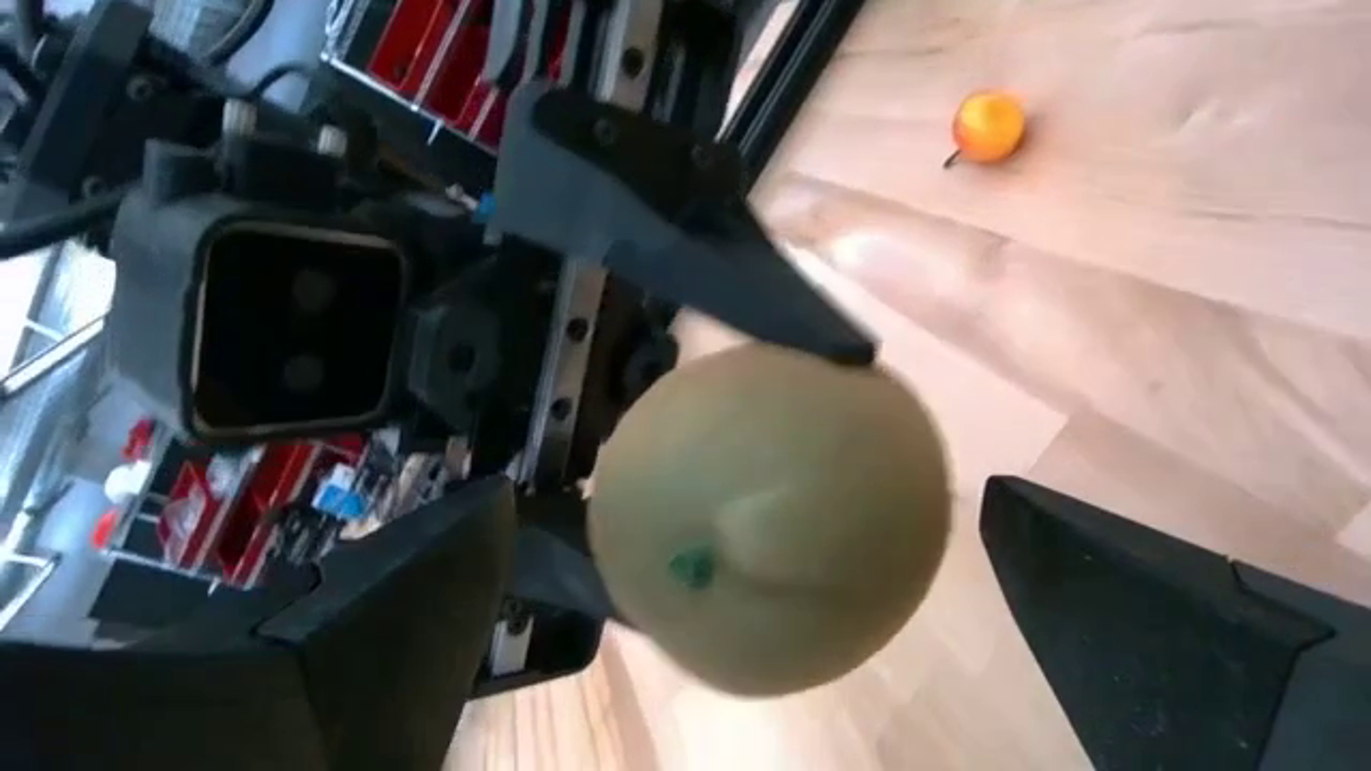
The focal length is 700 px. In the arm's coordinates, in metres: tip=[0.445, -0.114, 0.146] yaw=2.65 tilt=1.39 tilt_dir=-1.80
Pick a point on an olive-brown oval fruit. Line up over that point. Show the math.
Olive-brown oval fruit: pixel (774, 500)
Where the gripper would land: (755, 513)
Offset right in the picture ≈ 0.015 m
Offset up in the picture ≈ -0.013 m
Picture right, in the arm's axes = (cos(yaw), sin(yaw)) = (cos(2.65), sin(2.65)) = (-0.882, 0.472)
Picture up, in the arm's axes = (-sin(yaw), cos(yaw)) = (-0.472, -0.882)
Move = offset right × picture right + offset up × picture up = 0.015 × (-0.882, 0.472) + (-0.013) × (-0.472, -0.882) = (-0.007, 0.019) m
Goal = tip + move = (0.445, -0.114) + (-0.007, 0.019) = (0.438, -0.095) m
Distance to move = √((-0.007)² + 0.019²) = 0.02025 m
Lined up already (within 0.02 m)? 0.02025 ≥ 0.02, so no
